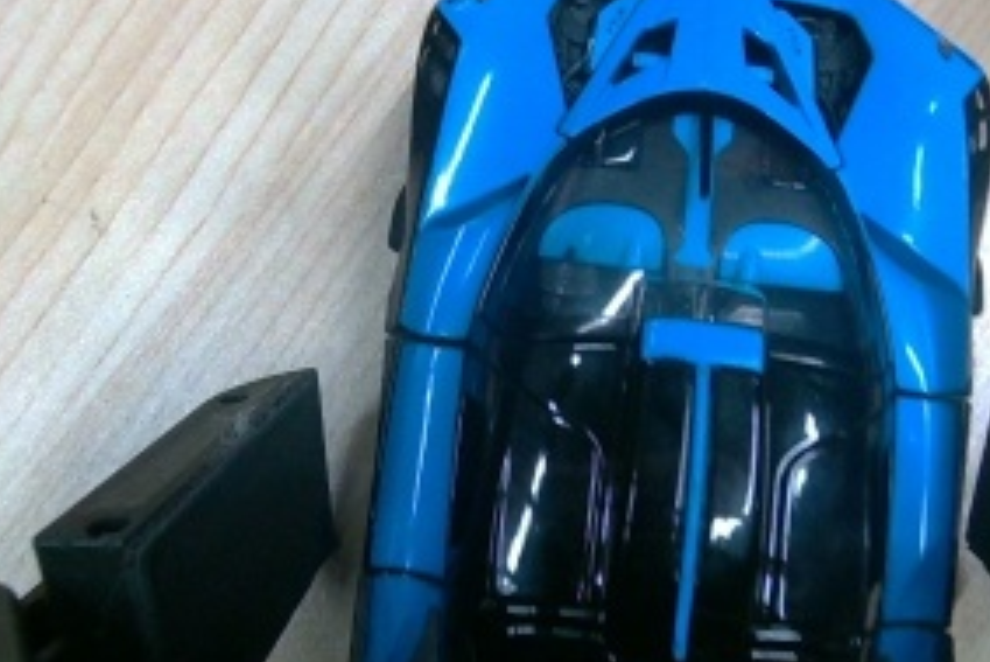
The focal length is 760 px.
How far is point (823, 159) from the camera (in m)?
0.083
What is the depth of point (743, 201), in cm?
8.2
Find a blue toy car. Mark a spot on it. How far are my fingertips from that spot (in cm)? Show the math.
Where the fingertips would meet: at (645, 436), depth ~ 11.4 cm
Blue toy car: at (659, 562), depth ~ 6.4 cm
Forward = object depth - fingertip depth = 6.4 - 11.4 = -5.0 cm
Right of the fingertips ~ -0.3 cm
Down from the fingertips ~ 0.7 cm
Straight-line distance = sqrt(forward**2 + right**2 + down**2) = sqrt((-5.0)**2 + (-0.3)**2 + 0.7**2) = 5.1 cm
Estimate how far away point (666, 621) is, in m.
0.064
